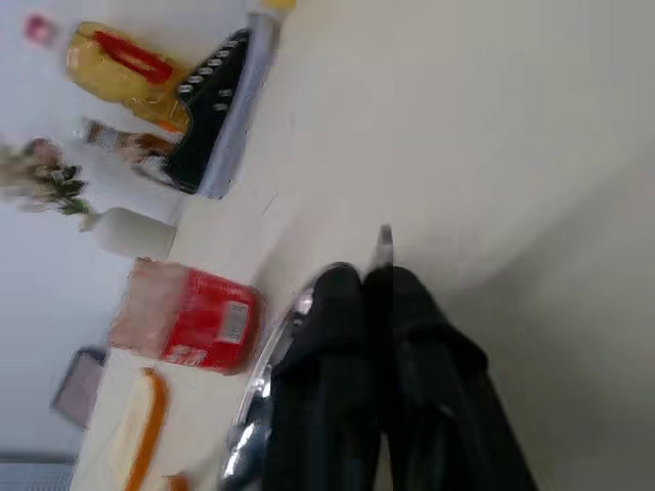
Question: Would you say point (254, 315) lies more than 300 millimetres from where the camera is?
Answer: no

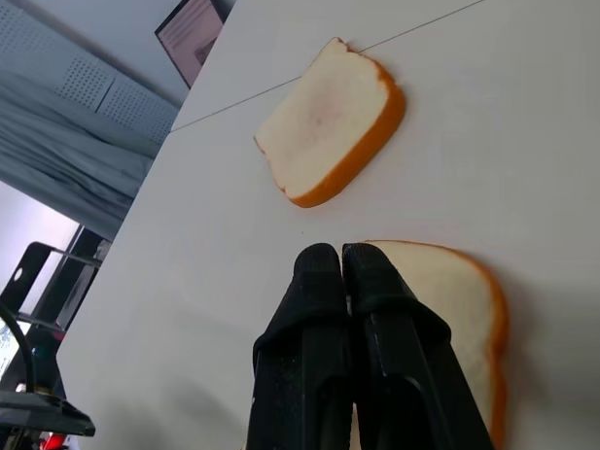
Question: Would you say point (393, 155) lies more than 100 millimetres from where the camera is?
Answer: yes

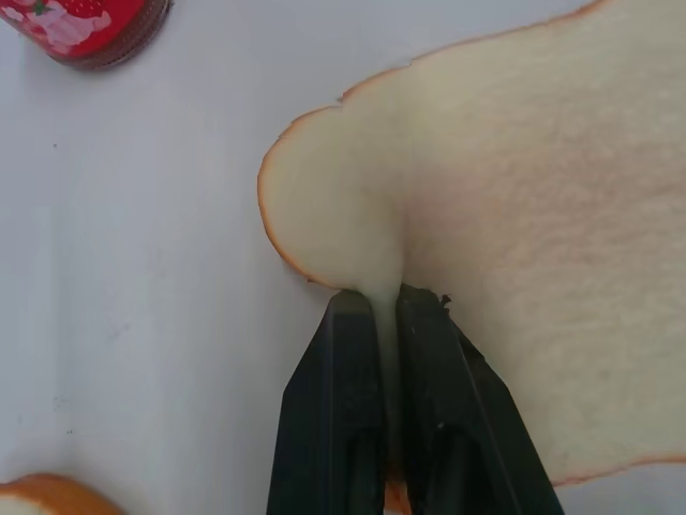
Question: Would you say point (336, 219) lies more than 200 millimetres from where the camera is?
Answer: no

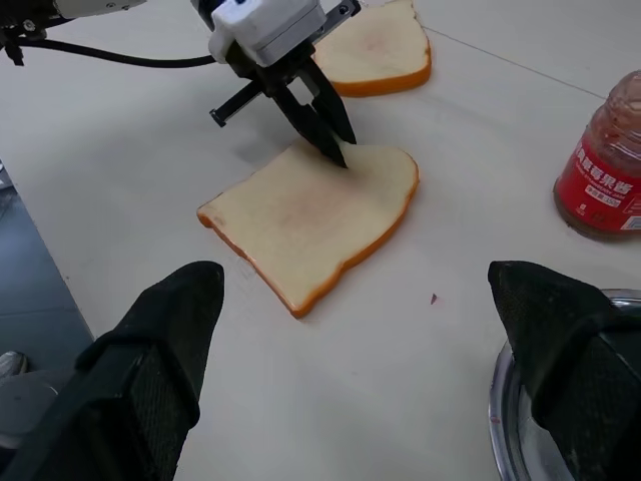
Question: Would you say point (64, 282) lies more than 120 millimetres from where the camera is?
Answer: yes

